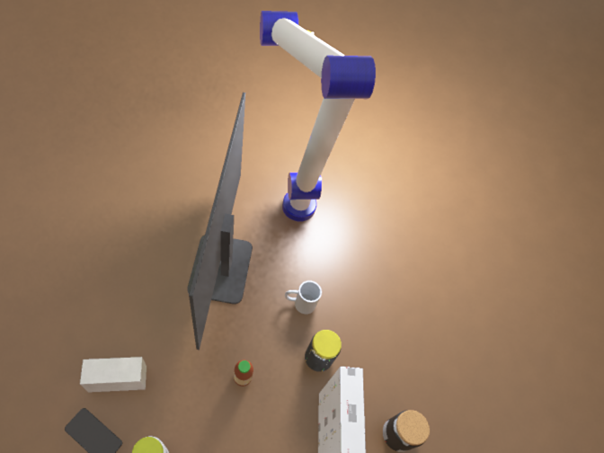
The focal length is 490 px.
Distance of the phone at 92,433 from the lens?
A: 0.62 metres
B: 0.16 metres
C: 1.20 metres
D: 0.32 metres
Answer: C
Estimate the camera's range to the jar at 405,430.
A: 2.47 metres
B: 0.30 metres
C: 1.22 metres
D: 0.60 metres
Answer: C
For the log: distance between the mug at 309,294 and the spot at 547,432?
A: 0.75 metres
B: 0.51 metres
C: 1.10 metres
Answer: A
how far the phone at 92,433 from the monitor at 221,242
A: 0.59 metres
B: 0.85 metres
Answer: A
